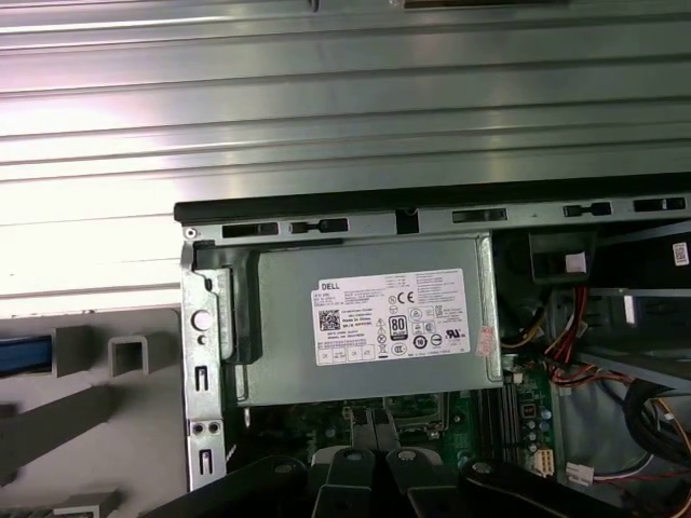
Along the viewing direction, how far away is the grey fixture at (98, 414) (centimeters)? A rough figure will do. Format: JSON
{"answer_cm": 34}

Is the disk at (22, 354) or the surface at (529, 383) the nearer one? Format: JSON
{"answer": "disk at (22, 354)"}

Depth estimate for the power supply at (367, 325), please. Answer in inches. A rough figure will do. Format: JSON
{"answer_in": 8}

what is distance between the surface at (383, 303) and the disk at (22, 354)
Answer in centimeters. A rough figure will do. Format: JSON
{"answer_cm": 26}

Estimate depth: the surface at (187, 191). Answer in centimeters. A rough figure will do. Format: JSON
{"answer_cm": 37}

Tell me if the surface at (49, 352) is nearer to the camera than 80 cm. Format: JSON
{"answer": true}

